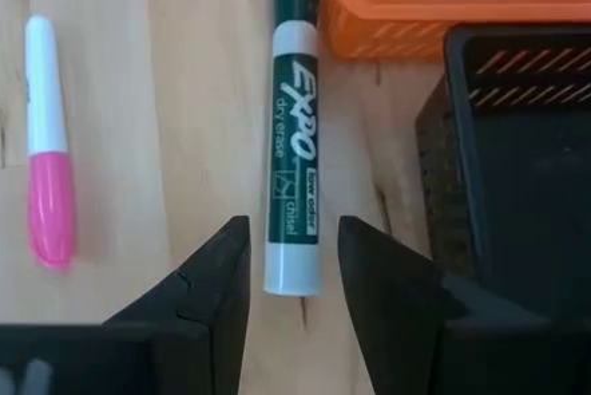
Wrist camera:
- From the camera, which is not to the left of the other, the green marker near (292,275) or the pink marker near (51,173)?
- The green marker.
- Suppose the black bin near (550,115) gets flicked horizontally so it crosses the whole picture before leaving. Does it go left or right?
- Left.
- If every pixel's x is replaced by image width minus x, does the pink marker near (51,173) then sit to the right or left of the green marker near (292,275)?
- Right.
- Suppose the image is mirrored top-to-bottom; is the pink marker near (51,173) then positioned lower in it than the green marker near (292,275)?
- Yes.
